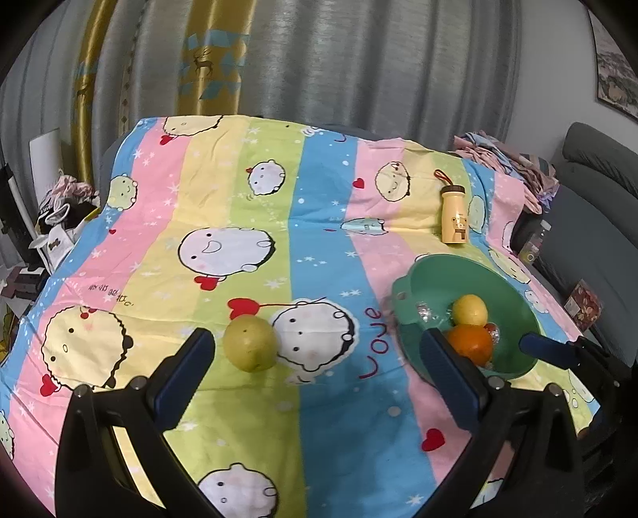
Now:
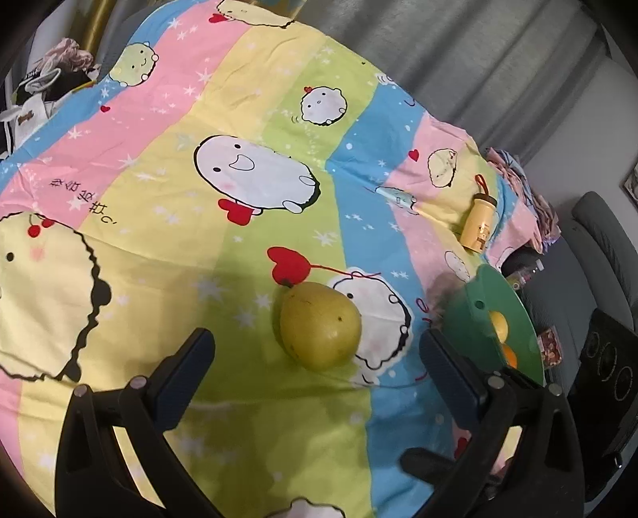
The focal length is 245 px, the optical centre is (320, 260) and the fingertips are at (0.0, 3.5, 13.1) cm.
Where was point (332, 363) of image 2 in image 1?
[252, 363]
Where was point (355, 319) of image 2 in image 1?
[262, 330]
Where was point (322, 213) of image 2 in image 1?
[275, 265]
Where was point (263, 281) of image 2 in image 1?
[223, 322]
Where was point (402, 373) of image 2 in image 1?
[342, 372]
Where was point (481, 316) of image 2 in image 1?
[403, 306]
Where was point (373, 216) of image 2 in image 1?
[327, 252]
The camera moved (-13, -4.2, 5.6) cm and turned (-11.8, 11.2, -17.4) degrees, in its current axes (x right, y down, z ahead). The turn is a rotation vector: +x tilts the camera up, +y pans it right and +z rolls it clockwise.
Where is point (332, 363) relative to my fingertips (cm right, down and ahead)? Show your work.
Match in image 1: (252, 363)
Lens distortion: too large to triangulate
Depth: about 14.3 cm
Right of the camera: about 0.8 cm
Down from the camera: about 6.4 cm
From the fingertips = (right, down, depth) - fingertips = (0.8, 6.4, 14.3) - (0.0, 3.5, 13.1) = (0.8, 2.9, 1.2) cm
Between the fingers? no
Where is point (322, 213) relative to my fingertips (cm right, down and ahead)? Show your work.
Match in image 1: (275, 265)
Lens distortion: small
Corrected for the turn = (275, 265) rotated by (11.8, -11.2, 17.4) degrees = (230, 191)
Disparity in x = 230 - 322 = -92 px
Pixels from centre = 230 - 320 = -90 px
Depth = (focal length * move right - pixels from centre * move ahead) / disparity = (245 * (-13) - (-90) * 5.6) / (-92) = (-3185 - (-504)) / (-92) = -2681 / (-92) = 29.1 cm
Right of the camera = (x - centre x) * depth / focal length = (322 - 320) * 29.1 / 245 = 0.2 cm
Down from the camera = (y - centre y) * depth / focal length = (213 - 260) * 29.1 / 245 = -5.6 cm
From the fingertips = (right, down, depth) - fingertips = (0.2, -5.6, 29.1) - (0.0, 3.5, 13.1) = (0.2, -9.1, 16.0) cm
Between the fingers? no
